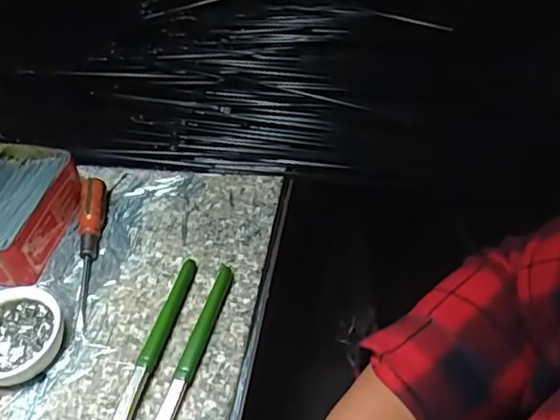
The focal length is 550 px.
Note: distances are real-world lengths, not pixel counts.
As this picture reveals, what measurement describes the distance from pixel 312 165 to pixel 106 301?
230 mm

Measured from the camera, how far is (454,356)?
336mm

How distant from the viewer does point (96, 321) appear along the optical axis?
41.9 centimetres

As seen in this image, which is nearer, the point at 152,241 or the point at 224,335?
the point at 224,335

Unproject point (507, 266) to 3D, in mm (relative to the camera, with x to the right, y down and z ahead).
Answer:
(150, 37, 368)

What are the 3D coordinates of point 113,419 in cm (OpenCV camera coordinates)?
(-10.9, 13.7, 35.7)

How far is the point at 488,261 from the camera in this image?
1.243 ft

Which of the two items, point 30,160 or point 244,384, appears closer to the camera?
point 244,384

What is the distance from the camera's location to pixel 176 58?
22.37 inches

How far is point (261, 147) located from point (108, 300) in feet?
0.689

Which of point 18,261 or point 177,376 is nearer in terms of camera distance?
point 177,376

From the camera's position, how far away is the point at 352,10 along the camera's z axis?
0.555 metres

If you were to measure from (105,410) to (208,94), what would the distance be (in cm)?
32.2

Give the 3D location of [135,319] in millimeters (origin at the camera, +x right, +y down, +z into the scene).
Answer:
(-111, 84, 419)

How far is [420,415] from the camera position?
318 millimetres

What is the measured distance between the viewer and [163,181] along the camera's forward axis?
530 mm

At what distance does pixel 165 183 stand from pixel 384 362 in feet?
0.938

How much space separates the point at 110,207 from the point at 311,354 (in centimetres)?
49.3

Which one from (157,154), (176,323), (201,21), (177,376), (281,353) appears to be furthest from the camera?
(281,353)

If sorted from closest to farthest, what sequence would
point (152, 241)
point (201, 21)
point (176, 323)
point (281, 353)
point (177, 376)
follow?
point (177, 376) < point (176, 323) < point (152, 241) < point (201, 21) < point (281, 353)

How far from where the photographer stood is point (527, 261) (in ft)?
1.157

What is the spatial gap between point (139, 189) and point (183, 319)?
0.157 metres

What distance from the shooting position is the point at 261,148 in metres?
0.544
